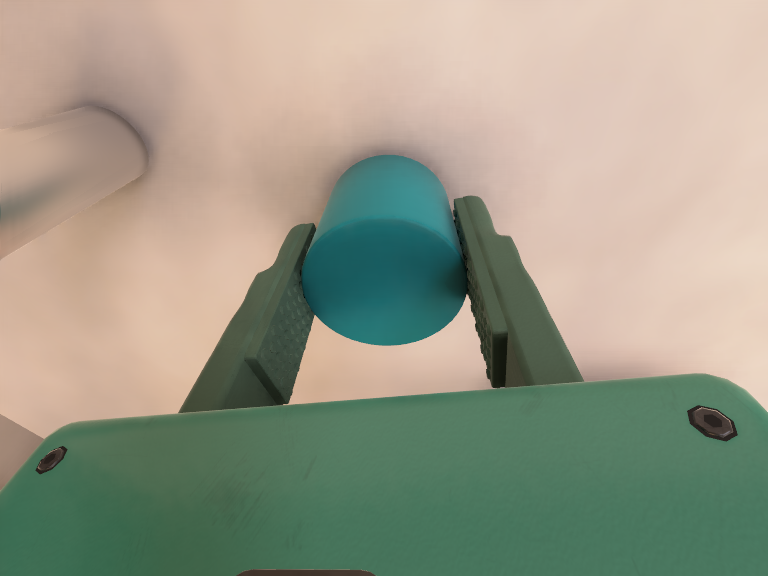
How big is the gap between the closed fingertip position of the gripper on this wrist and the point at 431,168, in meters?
0.031

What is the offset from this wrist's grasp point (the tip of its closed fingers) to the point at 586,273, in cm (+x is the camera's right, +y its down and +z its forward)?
(10.7, 2.0, 3.2)

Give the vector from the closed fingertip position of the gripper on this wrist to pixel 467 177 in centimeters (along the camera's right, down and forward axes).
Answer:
(3.6, -2.1, 0.2)

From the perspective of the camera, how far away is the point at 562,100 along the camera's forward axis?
0.126 m

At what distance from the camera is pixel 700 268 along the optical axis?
6.74 inches

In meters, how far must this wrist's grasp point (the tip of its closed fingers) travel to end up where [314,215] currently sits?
0.040

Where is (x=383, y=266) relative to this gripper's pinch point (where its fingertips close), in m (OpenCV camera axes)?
(-0.002, 0.021, -0.040)

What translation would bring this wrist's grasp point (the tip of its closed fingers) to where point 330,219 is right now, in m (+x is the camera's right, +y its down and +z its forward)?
(-0.018, 0.006, -0.040)

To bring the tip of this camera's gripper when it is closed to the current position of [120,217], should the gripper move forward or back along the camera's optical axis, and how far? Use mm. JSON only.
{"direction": "forward", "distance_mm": 22}

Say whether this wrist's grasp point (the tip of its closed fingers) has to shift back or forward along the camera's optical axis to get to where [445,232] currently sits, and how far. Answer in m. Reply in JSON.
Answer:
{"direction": "back", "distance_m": 0.044}

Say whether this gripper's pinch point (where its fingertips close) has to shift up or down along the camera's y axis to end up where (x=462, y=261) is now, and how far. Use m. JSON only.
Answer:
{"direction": "down", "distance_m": 0.020}

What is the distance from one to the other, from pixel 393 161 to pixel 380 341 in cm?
7.0

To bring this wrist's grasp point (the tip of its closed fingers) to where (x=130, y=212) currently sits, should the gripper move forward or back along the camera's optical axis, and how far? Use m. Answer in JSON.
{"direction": "forward", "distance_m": 0.020}

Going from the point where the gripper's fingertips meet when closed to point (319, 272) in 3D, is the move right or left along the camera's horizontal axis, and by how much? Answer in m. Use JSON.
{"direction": "left", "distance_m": 0.022}

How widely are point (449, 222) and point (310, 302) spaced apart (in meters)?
0.055

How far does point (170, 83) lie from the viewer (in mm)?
127

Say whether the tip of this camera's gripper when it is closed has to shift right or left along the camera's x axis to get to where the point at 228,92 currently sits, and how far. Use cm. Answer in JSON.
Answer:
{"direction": "left", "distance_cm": 6.2}

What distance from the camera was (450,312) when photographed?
11.5 cm

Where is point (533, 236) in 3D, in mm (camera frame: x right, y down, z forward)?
(74, -26, 163)

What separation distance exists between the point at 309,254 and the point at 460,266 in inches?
1.86
